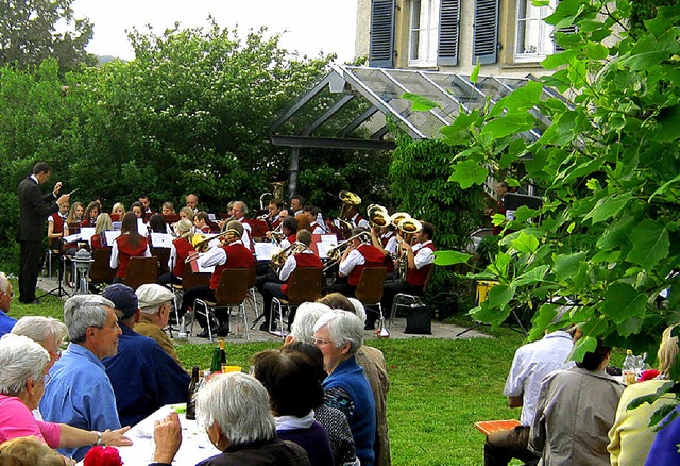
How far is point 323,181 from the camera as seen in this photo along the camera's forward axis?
23328 millimetres

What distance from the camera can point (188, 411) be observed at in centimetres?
618

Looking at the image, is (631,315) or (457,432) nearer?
(631,315)

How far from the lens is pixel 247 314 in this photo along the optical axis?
17297mm

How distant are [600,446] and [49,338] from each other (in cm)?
313

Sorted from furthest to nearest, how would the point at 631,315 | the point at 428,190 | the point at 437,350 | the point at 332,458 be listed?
the point at 428,190
the point at 437,350
the point at 332,458
the point at 631,315

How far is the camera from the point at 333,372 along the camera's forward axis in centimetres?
569

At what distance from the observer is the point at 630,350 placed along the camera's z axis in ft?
9.09

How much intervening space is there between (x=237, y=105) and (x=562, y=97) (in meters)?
20.3

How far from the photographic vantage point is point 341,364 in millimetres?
5723

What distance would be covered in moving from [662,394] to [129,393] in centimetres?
444

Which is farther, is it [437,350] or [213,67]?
[213,67]

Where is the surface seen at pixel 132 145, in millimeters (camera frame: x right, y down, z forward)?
(-4296, -1813, 22016)

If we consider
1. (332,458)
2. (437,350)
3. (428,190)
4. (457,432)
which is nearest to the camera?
(332,458)

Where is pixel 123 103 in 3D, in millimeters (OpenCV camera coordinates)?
(-4520, -2698, 22250)

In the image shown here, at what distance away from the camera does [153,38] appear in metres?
24.6

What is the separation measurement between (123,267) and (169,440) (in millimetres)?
10655

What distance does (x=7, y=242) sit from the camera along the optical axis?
22.1m

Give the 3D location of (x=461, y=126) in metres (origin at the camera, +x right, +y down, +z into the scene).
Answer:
(0.32, -0.28, 2.77)

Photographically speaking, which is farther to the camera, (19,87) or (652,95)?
(19,87)

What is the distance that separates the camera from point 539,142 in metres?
2.79

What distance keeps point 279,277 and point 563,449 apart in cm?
907

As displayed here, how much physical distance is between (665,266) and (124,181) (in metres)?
19.9
